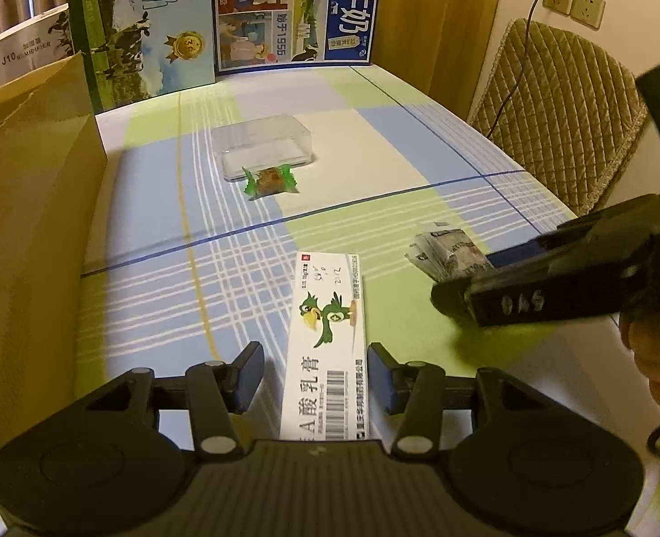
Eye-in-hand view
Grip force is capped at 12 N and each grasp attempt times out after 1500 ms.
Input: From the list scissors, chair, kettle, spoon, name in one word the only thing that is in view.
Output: Chair
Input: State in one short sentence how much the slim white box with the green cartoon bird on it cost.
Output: I can't tell what the box cost from the photo.
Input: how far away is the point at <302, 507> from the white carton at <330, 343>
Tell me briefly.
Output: The estimated distance from the point at <302, 507> to the white carton at <330, 343> is 11.1 cm.
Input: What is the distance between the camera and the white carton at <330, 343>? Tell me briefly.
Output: The distance between the lens and the white carton at <330, 343> is 15.5 cm.
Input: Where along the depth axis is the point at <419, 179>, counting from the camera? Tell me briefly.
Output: The distance from the camera to the point at <419, 179> is 31.0 cm.
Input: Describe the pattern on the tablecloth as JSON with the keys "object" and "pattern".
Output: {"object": "tablecloth", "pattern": "plaid"}
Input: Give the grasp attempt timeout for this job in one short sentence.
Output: Each grasp attempt times out after 1500 ms.
